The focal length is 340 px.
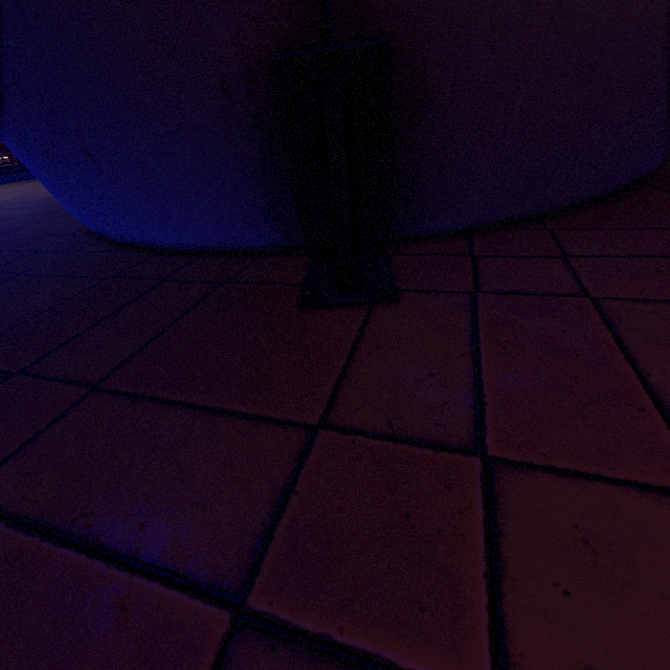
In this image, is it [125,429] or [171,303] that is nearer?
[125,429]

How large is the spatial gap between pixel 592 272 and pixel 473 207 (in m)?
0.75

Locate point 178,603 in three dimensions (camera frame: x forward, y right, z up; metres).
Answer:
(0.65, -0.30, -0.52)

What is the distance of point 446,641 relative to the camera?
0.56 meters

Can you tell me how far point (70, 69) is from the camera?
1610mm

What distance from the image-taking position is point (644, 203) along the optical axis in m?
2.27

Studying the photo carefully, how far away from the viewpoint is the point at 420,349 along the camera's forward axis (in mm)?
1220

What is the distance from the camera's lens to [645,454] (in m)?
0.79

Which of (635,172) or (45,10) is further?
(635,172)

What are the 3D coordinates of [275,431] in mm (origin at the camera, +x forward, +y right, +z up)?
(973, -172, -281)

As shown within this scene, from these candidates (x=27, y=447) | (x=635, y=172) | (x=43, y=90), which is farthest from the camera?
(x=635, y=172)

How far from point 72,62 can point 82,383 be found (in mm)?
1534

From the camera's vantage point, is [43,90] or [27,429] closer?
[27,429]

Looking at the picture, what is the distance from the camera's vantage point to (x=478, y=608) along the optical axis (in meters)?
0.59

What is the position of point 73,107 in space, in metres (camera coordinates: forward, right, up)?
(1.75, -1.36, 1.19)

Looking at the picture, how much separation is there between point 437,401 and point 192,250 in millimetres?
2138

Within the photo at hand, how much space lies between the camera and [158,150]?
71.0 inches

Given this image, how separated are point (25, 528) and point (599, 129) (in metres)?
2.89

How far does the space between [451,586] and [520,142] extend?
2.01 meters

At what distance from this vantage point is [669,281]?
1.42 meters

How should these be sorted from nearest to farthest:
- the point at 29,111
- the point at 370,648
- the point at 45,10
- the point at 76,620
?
1. the point at 370,648
2. the point at 76,620
3. the point at 45,10
4. the point at 29,111

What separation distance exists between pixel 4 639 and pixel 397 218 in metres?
2.11

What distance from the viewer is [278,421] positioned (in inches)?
39.5
